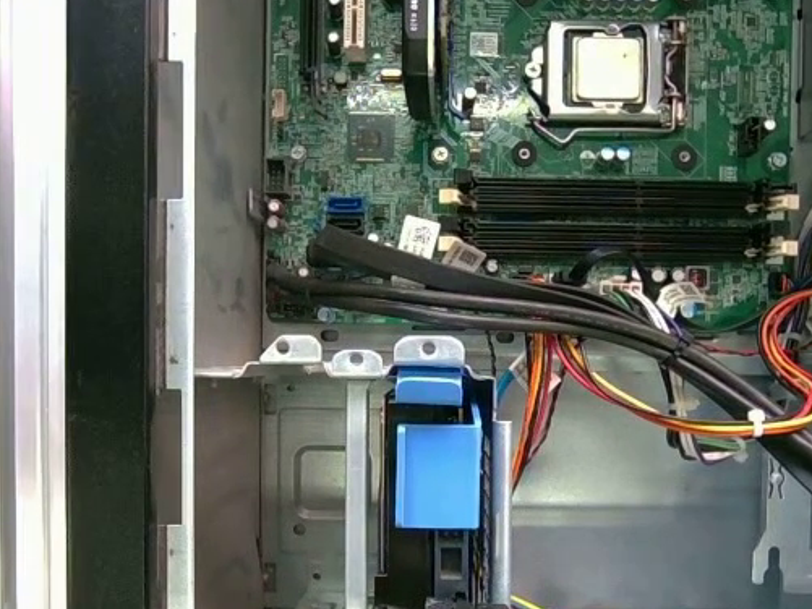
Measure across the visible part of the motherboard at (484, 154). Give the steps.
Physical size ≈ 24.4 cm
Endpoints: (268, 154), (790, 154)
Apparent size = 790 − 268 = 522 px
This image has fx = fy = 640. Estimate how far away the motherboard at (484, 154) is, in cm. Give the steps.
Depth = focal length × physical size ÷ apparent size = 640 × 24.4 ÷ 522 = 29.9 cm
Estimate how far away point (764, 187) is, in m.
0.284
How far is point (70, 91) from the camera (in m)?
0.141
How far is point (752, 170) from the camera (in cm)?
29.8
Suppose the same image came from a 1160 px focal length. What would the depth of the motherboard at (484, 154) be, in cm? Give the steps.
Depth = focal length × physical size ÷ apparent size = 1160 × 24.4 ÷ 522 = 54.2 cm
